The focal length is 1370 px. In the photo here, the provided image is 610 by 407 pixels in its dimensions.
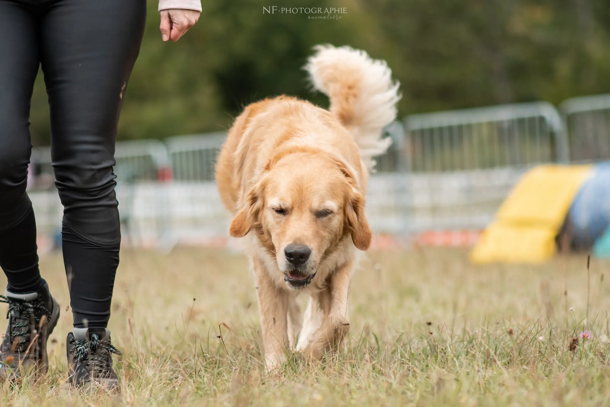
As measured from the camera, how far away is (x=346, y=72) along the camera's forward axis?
793 centimetres

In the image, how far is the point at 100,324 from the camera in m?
4.98

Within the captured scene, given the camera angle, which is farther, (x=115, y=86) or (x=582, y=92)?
(x=582, y=92)

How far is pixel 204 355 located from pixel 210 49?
57.9m

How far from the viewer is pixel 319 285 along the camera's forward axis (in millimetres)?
6289

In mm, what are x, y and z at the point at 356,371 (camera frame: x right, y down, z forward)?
(181, 590, 4809)

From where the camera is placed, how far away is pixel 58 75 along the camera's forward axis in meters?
4.76

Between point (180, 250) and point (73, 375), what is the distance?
51.1ft

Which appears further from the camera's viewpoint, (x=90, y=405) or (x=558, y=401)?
(x=90, y=405)

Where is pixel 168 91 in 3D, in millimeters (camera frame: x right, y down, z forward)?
(-5784, -4766, 57937)

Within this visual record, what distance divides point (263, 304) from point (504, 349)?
1424mm

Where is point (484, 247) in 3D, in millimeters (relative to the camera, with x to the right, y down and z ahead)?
(1849, 458, 14086)

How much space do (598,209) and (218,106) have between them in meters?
50.5

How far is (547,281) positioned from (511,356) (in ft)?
6.26

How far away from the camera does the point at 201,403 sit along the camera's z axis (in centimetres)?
420

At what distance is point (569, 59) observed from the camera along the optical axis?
186 ft

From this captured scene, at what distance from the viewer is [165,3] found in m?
5.06

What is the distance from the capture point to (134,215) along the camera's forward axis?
23031 millimetres

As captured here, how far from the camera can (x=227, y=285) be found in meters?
11.3

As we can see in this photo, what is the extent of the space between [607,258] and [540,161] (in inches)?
259

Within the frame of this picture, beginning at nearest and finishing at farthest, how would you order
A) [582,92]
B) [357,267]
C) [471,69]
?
[357,267] → [582,92] → [471,69]

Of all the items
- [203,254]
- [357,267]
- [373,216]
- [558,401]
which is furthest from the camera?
[203,254]

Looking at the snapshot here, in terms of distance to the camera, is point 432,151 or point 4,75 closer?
point 4,75
